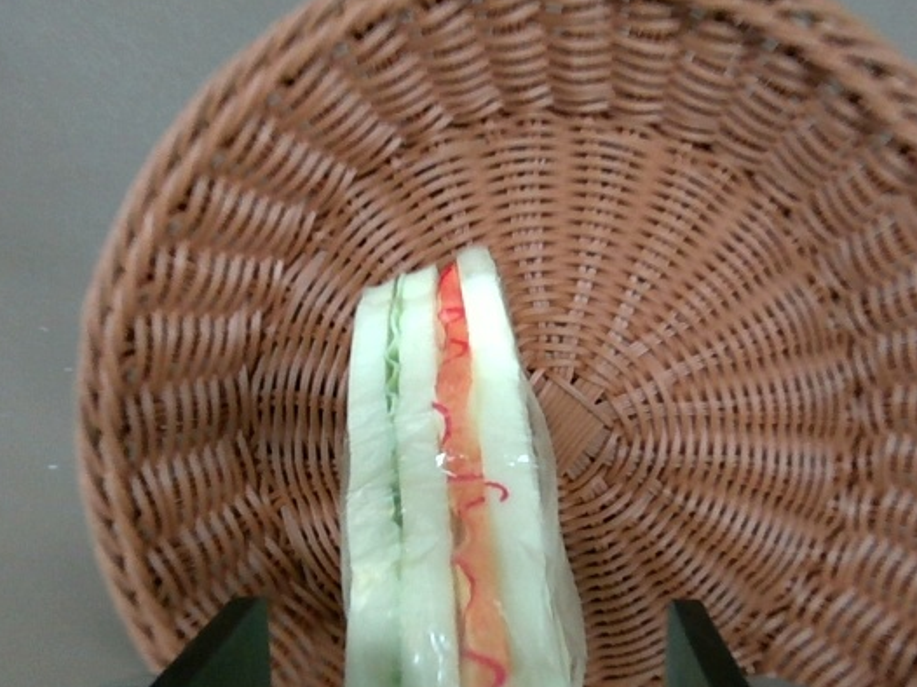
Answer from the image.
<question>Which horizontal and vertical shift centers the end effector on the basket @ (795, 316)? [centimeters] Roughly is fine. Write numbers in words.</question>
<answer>eleven centimetres to the right; seven centimetres up</answer>
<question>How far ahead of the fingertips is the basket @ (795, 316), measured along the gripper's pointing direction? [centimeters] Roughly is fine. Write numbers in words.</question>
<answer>eight centimetres</answer>
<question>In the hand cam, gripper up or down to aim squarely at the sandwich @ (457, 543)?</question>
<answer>up</answer>
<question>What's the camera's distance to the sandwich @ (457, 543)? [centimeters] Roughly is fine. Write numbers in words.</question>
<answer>fifteen centimetres</answer>
